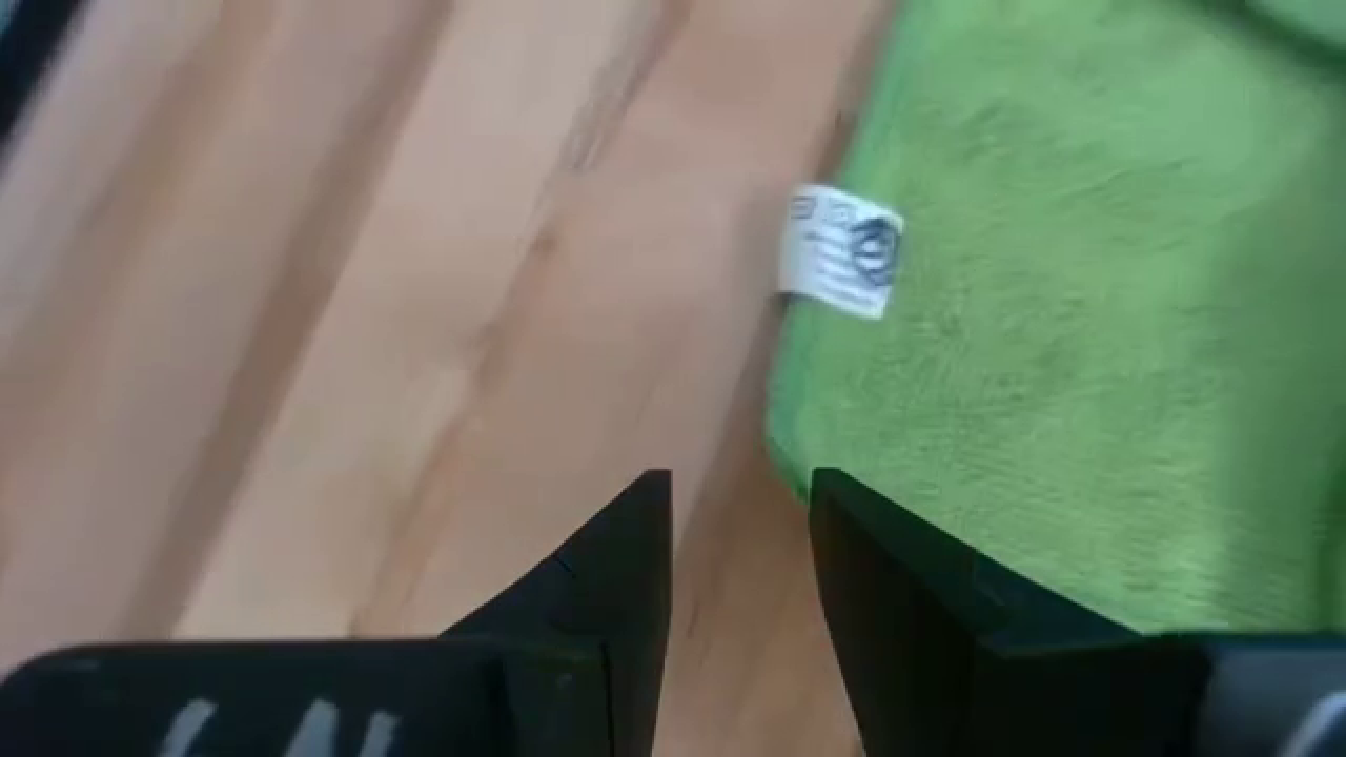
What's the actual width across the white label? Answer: 2.1 cm
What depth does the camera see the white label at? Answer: 12.5 cm
